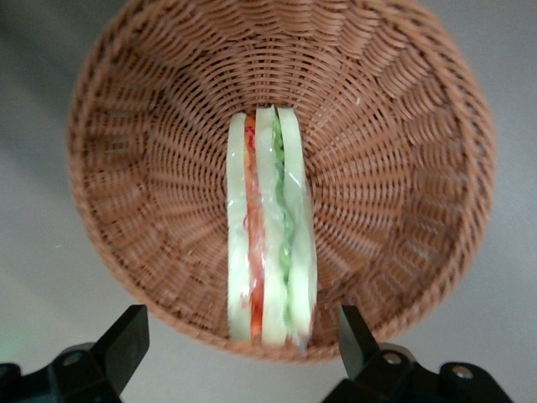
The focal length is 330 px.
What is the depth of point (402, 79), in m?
0.202
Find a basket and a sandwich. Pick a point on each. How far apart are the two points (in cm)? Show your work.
Basket: at (403, 168), depth ≈ 24.1 cm
Sandwich: at (270, 231), depth ≈ 19.5 cm
Gap in the image plane ≈ 10.7 cm
Depth gap = 24.1 − 19.5 = 4.6 cm
Distance = √(gap in the image plane² + depth gap²) = √(10.7² + 4.6²) = 11.6 cm
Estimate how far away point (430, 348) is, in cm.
31.8
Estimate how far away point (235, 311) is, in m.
0.200
